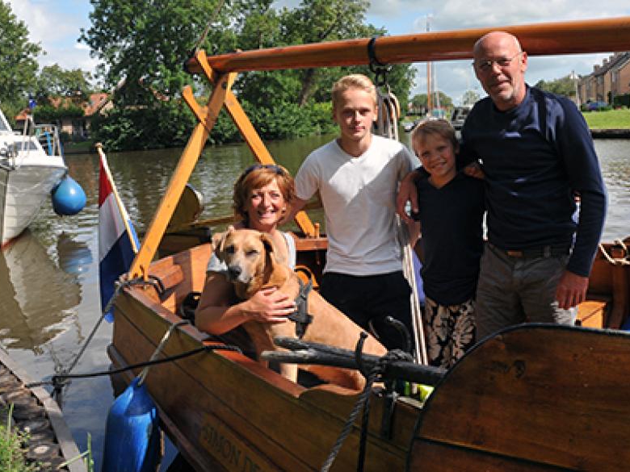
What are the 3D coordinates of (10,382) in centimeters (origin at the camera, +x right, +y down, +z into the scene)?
(-258, 125, 574)

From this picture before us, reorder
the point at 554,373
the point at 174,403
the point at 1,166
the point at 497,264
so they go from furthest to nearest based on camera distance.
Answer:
the point at 1,166 → the point at 174,403 → the point at 497,264 → the point at 554,373

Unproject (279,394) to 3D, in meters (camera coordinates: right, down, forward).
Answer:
(-0.16, 0.73, 3.03)

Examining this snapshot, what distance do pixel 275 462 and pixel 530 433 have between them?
5.16ft

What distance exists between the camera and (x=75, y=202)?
17183mm

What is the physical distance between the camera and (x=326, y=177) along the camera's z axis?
350 centimetres

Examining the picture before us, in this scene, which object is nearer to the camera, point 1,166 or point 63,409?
point 63,409

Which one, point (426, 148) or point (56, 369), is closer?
point (426, 148)

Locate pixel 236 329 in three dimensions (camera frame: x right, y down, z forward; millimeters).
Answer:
(-446, 535, 3763)

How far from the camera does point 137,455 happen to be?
4.25 meters

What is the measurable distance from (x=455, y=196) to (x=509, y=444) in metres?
1.48

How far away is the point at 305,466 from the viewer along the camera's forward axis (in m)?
2.93

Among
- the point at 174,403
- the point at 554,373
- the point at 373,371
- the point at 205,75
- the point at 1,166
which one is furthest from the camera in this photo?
the point at 1,166

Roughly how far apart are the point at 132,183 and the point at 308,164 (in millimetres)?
24520

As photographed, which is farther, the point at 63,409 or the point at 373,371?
the point at 63,409

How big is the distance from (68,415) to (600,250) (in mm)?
5070

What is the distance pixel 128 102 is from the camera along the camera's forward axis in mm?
53935

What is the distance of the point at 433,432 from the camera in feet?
6.76

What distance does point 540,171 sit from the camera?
2744 mm

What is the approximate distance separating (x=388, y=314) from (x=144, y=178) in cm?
2634

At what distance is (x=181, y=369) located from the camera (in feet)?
13.5

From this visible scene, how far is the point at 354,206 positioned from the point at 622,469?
79.1 inches

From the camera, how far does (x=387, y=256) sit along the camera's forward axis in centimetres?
353
